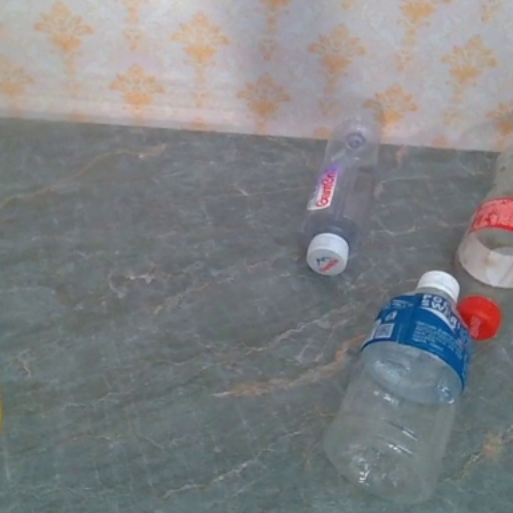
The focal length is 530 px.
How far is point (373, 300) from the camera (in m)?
0.425
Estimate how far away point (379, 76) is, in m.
0.566
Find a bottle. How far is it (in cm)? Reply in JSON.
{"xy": [388, 431], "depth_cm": 29.7}
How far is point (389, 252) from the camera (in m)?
0.468
